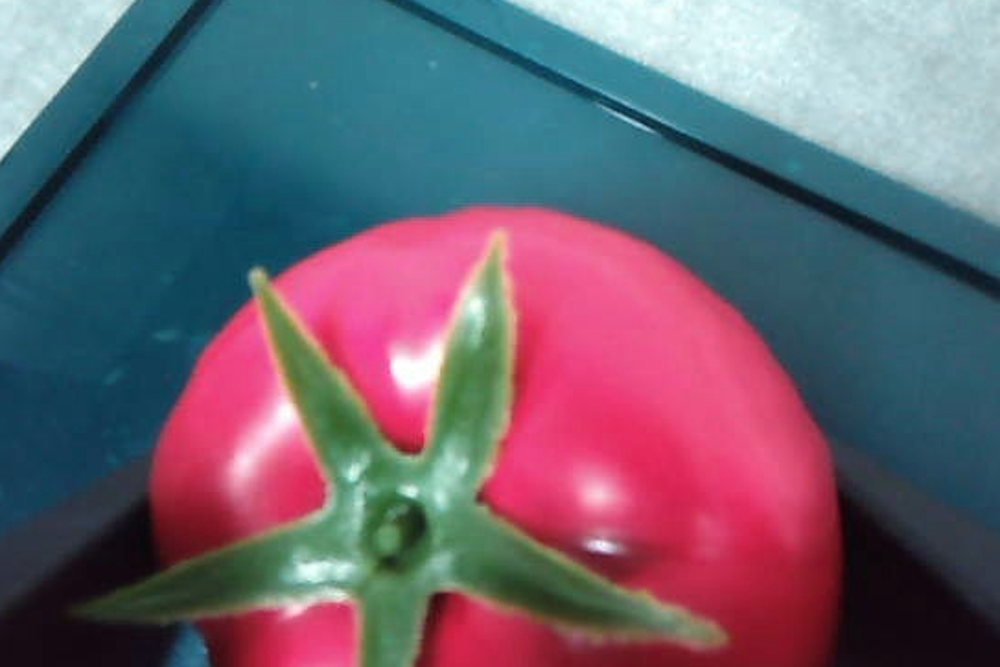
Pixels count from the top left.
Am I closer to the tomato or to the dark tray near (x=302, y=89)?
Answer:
The tomato.
